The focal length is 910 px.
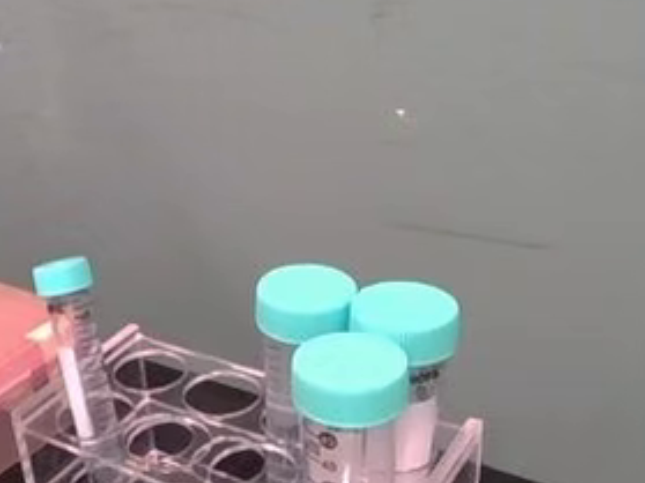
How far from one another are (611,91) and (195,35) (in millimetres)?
313

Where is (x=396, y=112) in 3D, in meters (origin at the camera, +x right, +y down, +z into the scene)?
(0.051, -0.093, 0.684)

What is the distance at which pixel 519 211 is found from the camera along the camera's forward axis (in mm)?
673

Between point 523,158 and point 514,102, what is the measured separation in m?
0.039

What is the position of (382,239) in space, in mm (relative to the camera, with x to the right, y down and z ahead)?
(44, -1, 733)

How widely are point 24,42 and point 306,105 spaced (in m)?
0.295

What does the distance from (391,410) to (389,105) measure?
44.2 centimetres

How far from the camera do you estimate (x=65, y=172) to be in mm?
869

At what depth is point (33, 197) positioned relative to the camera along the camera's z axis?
907mm

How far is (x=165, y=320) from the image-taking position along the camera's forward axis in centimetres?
89.0

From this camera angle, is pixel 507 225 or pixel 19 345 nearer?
pixel 19 345

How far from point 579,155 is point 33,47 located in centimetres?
48.3

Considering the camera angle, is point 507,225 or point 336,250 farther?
point 336,250

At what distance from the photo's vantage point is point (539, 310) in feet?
2.285

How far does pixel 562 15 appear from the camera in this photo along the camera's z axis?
60.7cm

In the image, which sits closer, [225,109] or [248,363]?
[225,109]

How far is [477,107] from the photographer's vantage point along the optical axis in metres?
0.655

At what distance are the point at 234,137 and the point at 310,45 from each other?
10.8 centimetres

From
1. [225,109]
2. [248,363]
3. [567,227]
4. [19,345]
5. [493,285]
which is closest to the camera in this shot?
[19,345]

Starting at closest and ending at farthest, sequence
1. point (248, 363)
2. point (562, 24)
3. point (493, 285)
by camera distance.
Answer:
point (562, 24) → point (493, 285) → point (248, 363)

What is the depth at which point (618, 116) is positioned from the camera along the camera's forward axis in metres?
0.617

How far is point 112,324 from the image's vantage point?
933 mm

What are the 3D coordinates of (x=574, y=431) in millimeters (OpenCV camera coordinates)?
(187, 145, 725)
